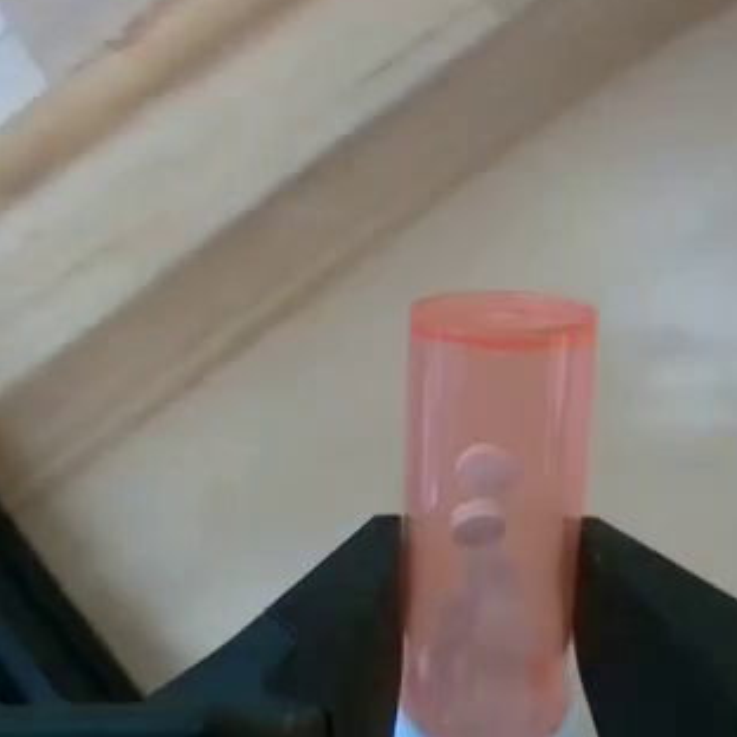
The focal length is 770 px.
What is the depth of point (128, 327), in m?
0.166
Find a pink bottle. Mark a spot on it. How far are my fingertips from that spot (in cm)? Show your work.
Where the fingertips would meet: at (488, 547), depth ≈ 11.0 cm
Pink bottle: at (501, 346), depth ≈ 9.0 cm
Ahead = object depth - fingertip depth = 9.0 - 11.0 = -2.0 cm
Right of the fingertips ≈ 0.0 cm
Down from the fingertips ≈ -2.7 cm
Straight-line distance = √(ahead² + right² + down²) = √((-2.0)² + 0.0² + (-2.7)²) = 3.4 cm
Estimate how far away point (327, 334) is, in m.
0.163
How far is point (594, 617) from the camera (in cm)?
9.0
